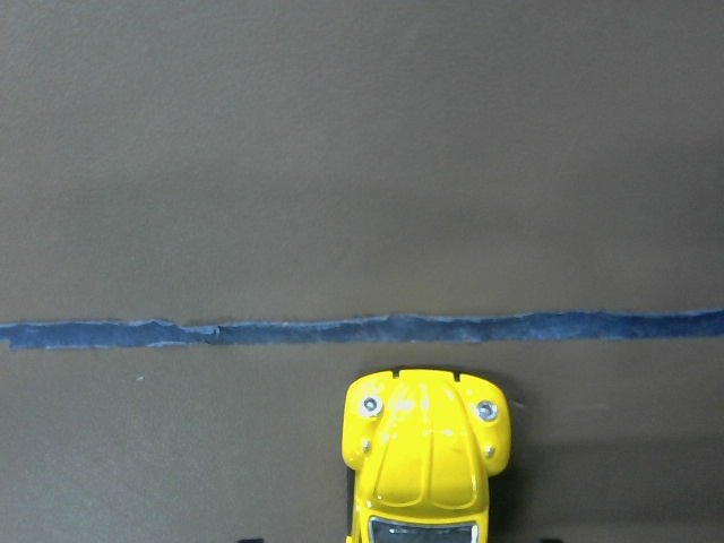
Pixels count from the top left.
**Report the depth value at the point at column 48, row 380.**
17.0 cm.

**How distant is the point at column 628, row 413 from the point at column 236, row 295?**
12.5 cm.

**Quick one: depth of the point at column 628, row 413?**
16.3 cm.

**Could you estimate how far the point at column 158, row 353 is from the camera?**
16.3 cm.

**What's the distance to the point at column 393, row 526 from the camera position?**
14.7 cm.

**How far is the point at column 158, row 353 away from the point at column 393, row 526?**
8.7 cm.

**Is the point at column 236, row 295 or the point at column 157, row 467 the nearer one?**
The point at column 236, row 295.

